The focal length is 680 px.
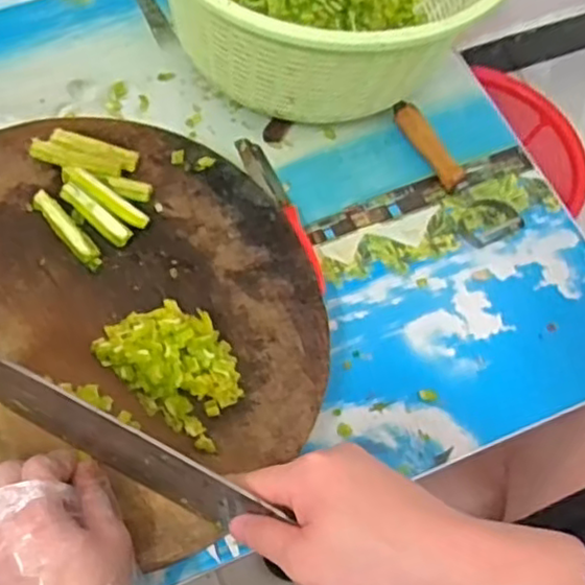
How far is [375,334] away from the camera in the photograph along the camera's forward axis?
56.5 centimetres

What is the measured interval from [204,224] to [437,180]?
0.22 metres

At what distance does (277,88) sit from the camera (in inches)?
22.84

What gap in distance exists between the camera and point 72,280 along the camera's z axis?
483 millimetres

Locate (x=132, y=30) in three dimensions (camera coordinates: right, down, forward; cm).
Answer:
(-15.1, -22.6, 67.0)

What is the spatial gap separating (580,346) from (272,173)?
0.29 meters

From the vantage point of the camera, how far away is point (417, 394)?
546 mm

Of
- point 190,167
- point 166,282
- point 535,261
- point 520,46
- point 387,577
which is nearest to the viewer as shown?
point 387,577

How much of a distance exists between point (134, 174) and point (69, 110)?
13.0 cm

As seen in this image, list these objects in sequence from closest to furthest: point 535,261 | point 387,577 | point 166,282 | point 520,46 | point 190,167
1. point 387,577
2. point 166,282
3. point 190,167
4. point 535,261
5. point 520,46

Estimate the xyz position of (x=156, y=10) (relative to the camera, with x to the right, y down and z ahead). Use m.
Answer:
(-0.133, -0.250, 0.696)

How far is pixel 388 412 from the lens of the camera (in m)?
0.54

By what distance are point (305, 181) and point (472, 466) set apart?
304 millimetres

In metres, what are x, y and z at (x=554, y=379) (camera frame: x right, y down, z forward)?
(0.201, 0.076, 0.581)

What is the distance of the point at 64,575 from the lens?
0.33 meters

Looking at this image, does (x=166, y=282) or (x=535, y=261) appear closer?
(x=166, y=282)

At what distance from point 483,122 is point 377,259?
0.18 meters

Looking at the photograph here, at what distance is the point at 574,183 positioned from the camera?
3.831ft

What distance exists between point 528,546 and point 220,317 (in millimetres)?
261

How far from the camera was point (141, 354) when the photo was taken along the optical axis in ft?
1.47

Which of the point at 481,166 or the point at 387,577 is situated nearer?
the point at 387,577

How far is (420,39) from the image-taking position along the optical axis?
1.776 feet

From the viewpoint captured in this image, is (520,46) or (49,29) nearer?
(49,29)
